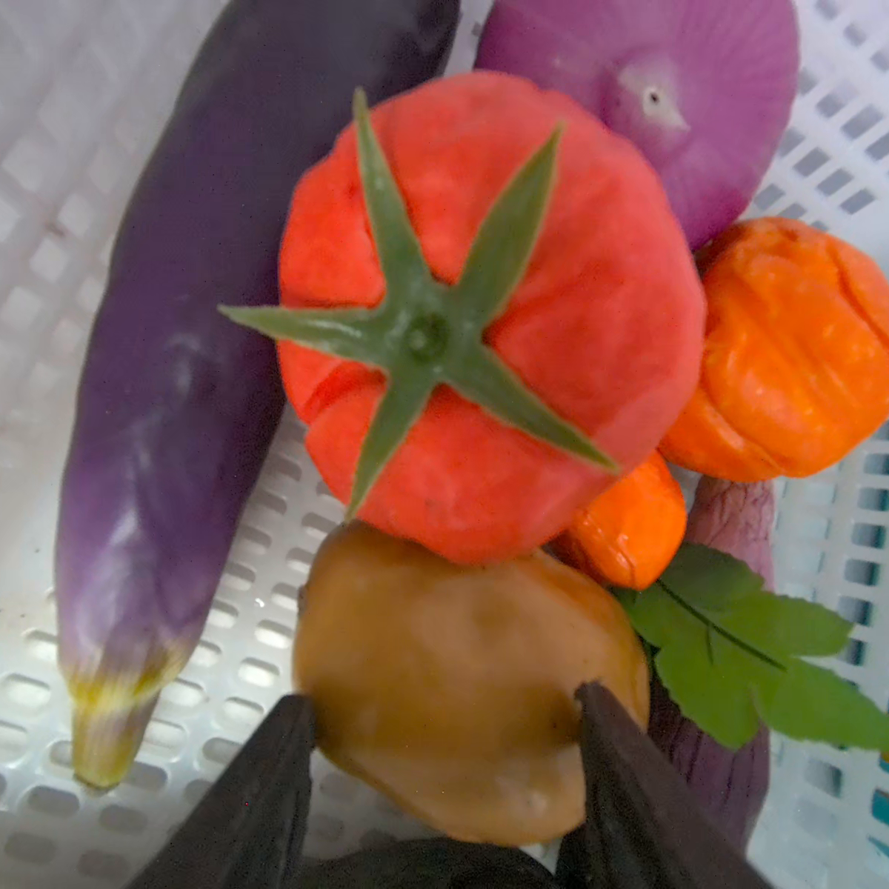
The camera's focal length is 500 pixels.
**Question:** When the gripper slides sideways to push the purple onion, which side of the gripper leads, left or right, from the camera's view?
**Answer:** right

**Question:** Once the image is turned upside down by a half-turn rotation, is the red tomato at x=489, y=309 on the left or right of the green leaf?
**Answer:** right

**Question:** If you swept your eyes up from the bottom edge of the picture, which of the purple onion or the red tomato at x=489, y=309 would you come to first?
**Answer:** the red tomato

**Question:** Suppose the green leaf and the brown potato switched positions. On which side of the green leaf would the brown potato then be, left or right?
**Answer:** right

**Question:** With x increasing to the right across the image, is the x-coordinate of the purple onion less than that of the red tomato at x=489, y=309?
**Answer:** no

**Question:** If this photo were flipped upside down, would the brown potato appear below the red tomato at x=489, y=309?
**Answer:** no

